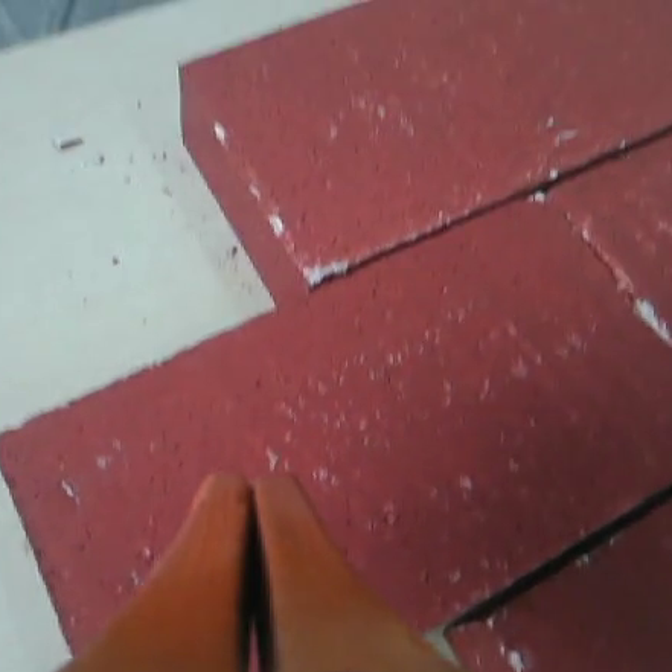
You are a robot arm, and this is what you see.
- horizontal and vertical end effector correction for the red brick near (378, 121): 6 centimetres to the right, 4 centimetres up.
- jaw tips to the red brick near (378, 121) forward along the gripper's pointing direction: 24 centimetres.
